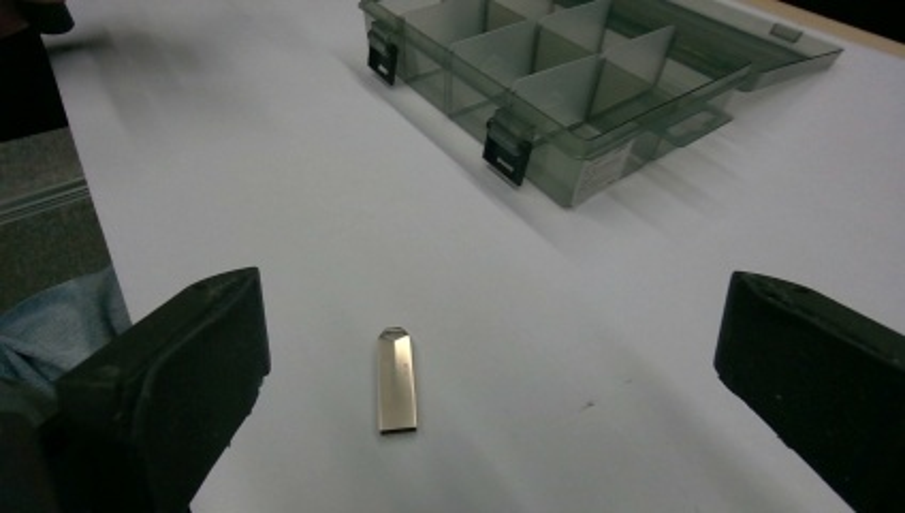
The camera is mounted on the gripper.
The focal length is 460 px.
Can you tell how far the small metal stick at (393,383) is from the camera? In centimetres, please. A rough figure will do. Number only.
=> 16
